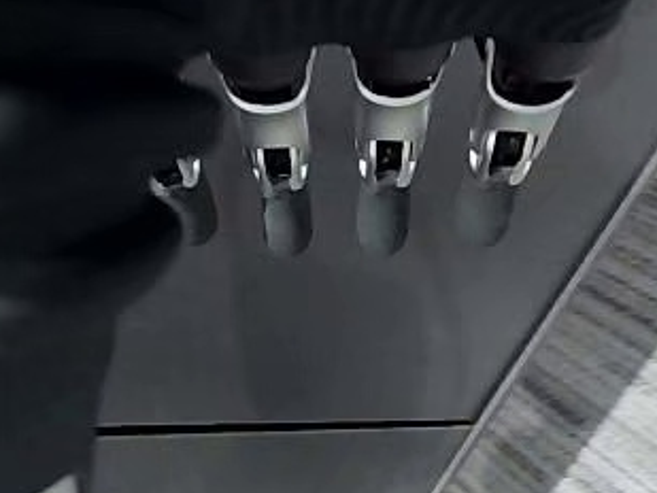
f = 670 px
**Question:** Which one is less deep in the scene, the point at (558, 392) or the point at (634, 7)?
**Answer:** the point at (634, 7)

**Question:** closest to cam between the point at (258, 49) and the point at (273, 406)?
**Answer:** the point at (258, 49)

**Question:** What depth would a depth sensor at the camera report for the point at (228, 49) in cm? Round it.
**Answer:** 8cm

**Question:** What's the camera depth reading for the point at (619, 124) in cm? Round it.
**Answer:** 38cm

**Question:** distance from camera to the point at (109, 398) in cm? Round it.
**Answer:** 25cm

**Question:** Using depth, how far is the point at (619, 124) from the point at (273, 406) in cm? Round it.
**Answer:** 24cm

